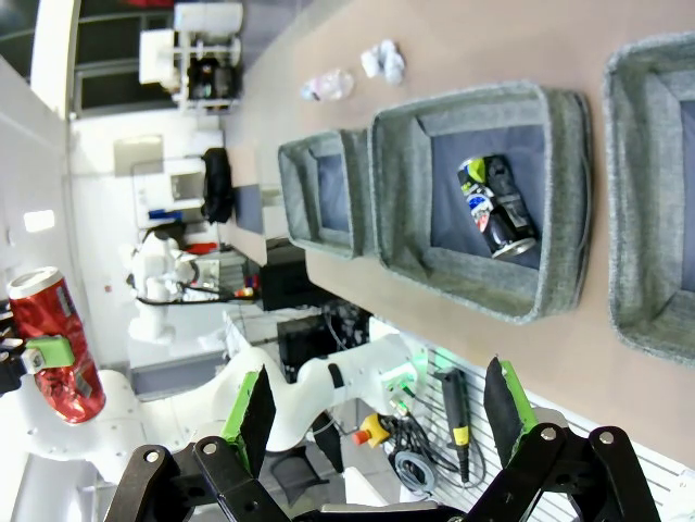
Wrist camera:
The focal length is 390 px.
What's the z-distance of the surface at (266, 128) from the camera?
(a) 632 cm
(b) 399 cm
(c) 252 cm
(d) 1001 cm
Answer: (b) 399 cm
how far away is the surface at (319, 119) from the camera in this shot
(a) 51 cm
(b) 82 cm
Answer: (b) 82 cm
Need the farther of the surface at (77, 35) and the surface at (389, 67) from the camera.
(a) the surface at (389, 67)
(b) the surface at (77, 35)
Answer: (b) the surface at (77, 35)
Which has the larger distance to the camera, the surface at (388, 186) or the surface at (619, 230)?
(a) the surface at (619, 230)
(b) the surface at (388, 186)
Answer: (b) the surface at (388, 186)
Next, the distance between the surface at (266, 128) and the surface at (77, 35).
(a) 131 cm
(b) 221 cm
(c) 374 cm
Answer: (c) 374 cm
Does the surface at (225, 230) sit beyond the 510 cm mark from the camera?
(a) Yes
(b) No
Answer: (b) No
